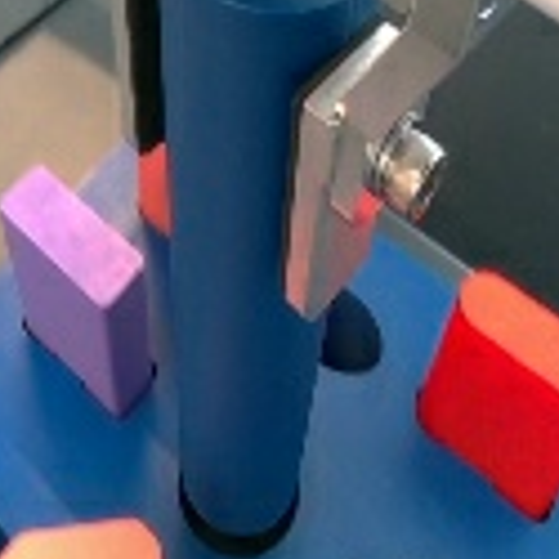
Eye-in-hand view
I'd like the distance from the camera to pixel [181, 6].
~11.6 centimeters

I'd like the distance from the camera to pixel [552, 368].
~22.2 centimeters

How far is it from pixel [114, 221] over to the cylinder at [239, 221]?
~17.5 centimeters

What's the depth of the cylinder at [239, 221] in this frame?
~13.9 centimeters

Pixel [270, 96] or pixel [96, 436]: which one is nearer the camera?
pixel [270, 96]

